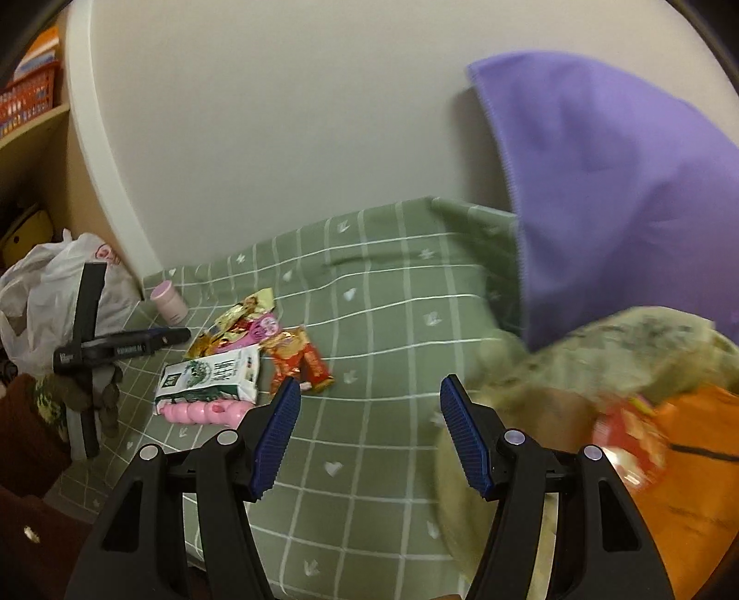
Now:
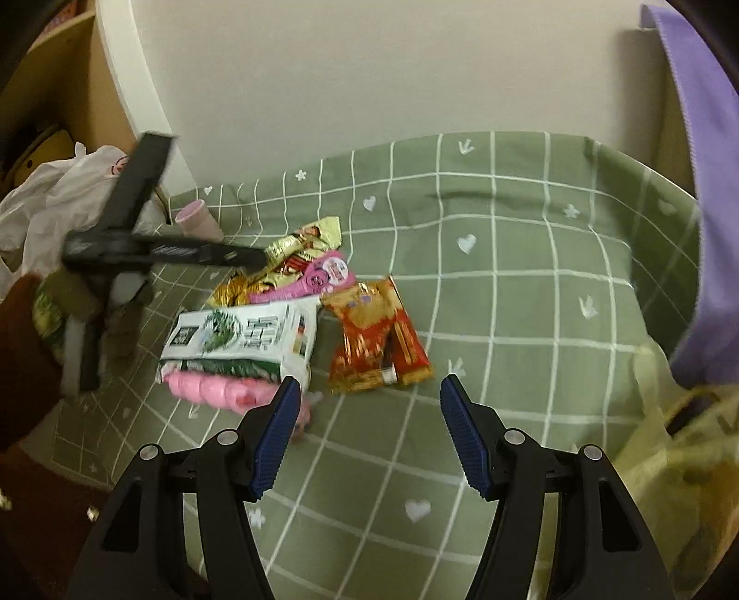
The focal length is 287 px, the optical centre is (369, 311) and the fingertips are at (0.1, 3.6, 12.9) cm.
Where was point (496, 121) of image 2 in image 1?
[367, 200]
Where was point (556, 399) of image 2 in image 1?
[418, 384]
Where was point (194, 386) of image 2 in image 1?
[183, 410]
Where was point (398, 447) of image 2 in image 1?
[316, 430]
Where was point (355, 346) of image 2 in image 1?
[283, 370]
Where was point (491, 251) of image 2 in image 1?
[365, 296]
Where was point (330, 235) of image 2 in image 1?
[265, 301]
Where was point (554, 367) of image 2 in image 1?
[412, 364]
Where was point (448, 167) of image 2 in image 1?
[334, 243]
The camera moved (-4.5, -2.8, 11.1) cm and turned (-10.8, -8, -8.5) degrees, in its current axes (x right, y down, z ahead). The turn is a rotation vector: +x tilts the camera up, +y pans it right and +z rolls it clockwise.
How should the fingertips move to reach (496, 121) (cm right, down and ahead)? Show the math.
In image 1: (367, 200)
Lens distortion: too large to triangulate
Depth ~ 19.5 cm
Right of the camera ~ 11.3 cm
Down from the camera ~ -16.9 cm
Offset = (right, down, depth) - fingertips = (11.3, -16.9, 19.5) - (0.1, 3.6, 12.9) = (11.2, -20.5, 6.6) cm
Between the fingers? no
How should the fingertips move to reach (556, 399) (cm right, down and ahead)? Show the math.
In image 1: (418, 384)
Lens distortion: too large to triangulate
Depth ~ 14.6 cm
Right of the camera ~ 11.8 cm
Down from the camera ~ 5.6 cm
Offset = (right, down, depth) - fingertips = (11.8, 5.6, 14.6) - (0.1, 3.6, 12.9) = (11.7, 2.0, 1.7) cm
Between the fingers? no
